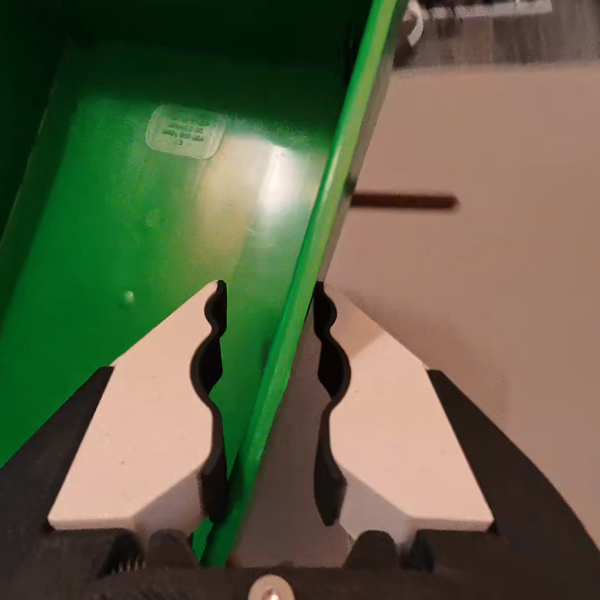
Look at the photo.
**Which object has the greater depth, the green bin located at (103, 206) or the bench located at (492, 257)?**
The bench.

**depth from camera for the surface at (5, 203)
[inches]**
Roughly 8.4 in.

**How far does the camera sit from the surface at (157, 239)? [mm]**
Roughly 199 mm.

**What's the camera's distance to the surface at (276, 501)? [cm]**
Roughly 30.0 cm.

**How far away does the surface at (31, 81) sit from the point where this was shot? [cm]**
Roughly 21.2 cm.

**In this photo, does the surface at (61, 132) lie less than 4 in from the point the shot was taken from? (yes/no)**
No.

